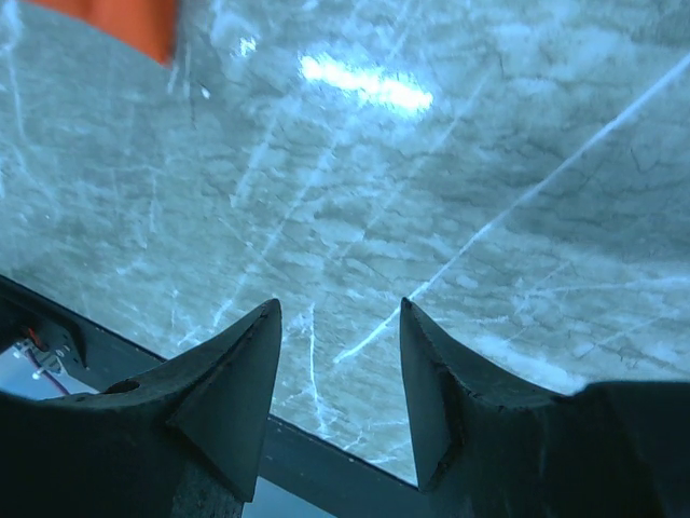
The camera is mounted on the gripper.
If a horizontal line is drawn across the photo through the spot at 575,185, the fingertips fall below it.
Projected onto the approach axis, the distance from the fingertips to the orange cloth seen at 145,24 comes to 0.114 metres.
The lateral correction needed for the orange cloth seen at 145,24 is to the left.
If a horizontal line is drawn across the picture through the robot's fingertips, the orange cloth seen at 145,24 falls above it.
